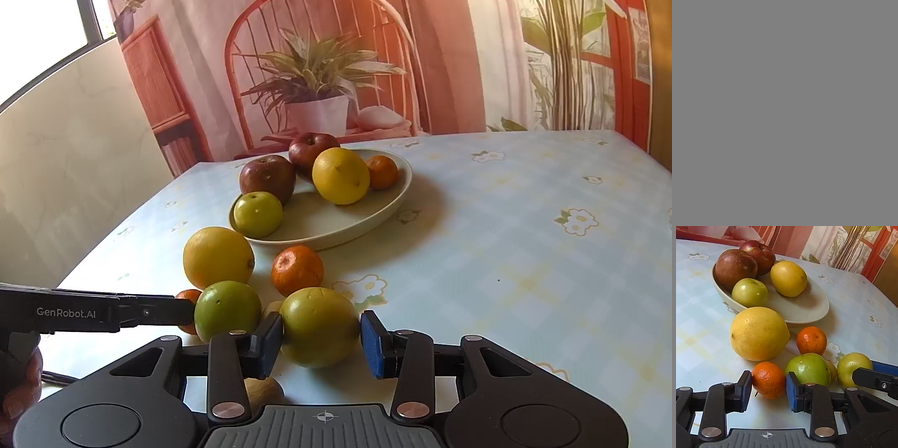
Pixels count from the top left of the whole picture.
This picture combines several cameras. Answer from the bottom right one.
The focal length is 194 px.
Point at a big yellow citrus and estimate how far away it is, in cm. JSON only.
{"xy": [758, 333], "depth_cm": 16.7}
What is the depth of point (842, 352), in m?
0.251
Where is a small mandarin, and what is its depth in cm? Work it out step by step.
Location: (767, 379)
Opposite edges: (768, 361), (769, 399)
Size in pixels = √((769 - 768)² + (399 - 361)²) = 38 px
Physical size ≈ 2.9 cm
Depth = focal length × physical size / size in pixels = 194 × 2.9 / 38 = 14.8 cm
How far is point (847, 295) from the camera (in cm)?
40.9
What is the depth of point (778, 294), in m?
0.296
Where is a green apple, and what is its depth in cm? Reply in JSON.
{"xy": [808, 369], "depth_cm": 15.0}
